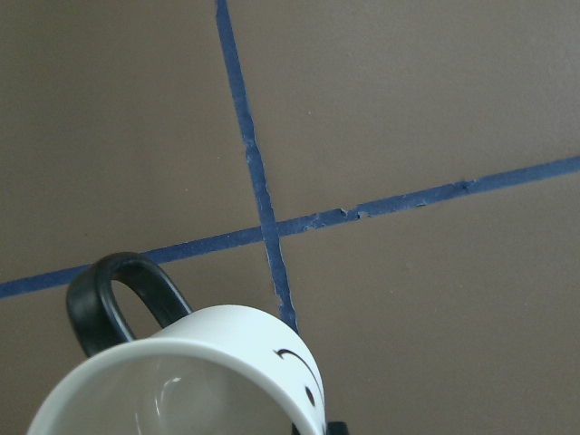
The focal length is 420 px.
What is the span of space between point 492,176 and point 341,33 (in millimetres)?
140

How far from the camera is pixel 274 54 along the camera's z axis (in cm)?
29.1

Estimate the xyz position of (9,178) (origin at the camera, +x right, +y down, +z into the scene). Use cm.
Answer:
(-19.3, -2.8, 28.8)

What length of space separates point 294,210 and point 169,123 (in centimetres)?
10.5

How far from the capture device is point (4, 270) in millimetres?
279

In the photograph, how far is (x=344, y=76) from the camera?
0.937 ft

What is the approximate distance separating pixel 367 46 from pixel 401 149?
0.250 feet

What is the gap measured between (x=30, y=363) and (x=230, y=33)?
0.257 meters

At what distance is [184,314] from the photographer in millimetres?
188

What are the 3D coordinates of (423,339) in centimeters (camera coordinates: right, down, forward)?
(8.2, 7.3, 25.7)

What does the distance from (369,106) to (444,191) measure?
75 mm

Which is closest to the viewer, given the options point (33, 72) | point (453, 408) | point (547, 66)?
point (453, 408)

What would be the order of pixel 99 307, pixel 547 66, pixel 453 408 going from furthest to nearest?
1. pixel 547 66
2. pixel 453 408
3. pixel 99 307

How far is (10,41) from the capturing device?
30.5cm

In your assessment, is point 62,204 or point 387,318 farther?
point 62,204

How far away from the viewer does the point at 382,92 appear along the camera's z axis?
28.2 cm

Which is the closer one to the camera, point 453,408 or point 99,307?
point 99,307

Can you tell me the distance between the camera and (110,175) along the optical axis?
0.933 ft

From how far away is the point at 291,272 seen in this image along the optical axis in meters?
0.267

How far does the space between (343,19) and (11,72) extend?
240 millimetres

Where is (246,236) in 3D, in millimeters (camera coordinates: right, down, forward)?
(-28, 11, 273)

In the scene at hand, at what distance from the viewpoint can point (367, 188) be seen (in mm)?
273

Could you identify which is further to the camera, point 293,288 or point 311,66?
point 311,66
